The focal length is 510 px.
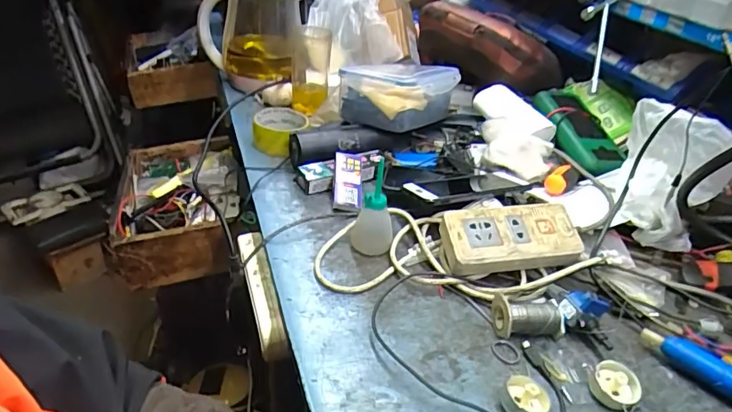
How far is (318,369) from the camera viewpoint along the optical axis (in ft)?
1.497

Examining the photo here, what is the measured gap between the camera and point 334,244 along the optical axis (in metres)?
0.612

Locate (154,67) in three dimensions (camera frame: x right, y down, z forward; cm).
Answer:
(-59.0, -38.6, 143.1)

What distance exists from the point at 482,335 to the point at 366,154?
1.099 feet

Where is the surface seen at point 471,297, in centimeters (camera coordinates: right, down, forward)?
(11.4, 9.9, 55.4)

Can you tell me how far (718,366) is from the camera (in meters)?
0.473

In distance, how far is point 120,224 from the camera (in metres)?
0.806

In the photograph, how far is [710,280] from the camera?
1.878 ft

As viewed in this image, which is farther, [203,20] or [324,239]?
[203,20]

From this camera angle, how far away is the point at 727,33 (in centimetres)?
60.1

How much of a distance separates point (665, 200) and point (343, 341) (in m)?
0.408

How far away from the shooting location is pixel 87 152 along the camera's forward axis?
1.891 metres

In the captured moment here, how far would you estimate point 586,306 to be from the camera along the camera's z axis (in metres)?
0.509

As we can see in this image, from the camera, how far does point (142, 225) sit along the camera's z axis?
2.682ft

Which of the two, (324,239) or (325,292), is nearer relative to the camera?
(325,292)

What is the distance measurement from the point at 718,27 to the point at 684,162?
0.570 ft

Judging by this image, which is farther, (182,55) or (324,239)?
(182,55)

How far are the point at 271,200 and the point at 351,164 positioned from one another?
0.394 ft

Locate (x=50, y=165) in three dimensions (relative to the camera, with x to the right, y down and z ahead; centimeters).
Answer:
(-115.0, -14.6, 186.6)

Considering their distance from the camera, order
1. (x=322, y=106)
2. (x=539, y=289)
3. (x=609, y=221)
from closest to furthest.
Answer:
(x=539, y=289), (x=609, y=221), (x=322, y=106)

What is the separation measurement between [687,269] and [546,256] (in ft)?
0.582

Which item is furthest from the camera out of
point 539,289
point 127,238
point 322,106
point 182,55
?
point 182,55

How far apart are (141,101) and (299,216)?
0.985 metres
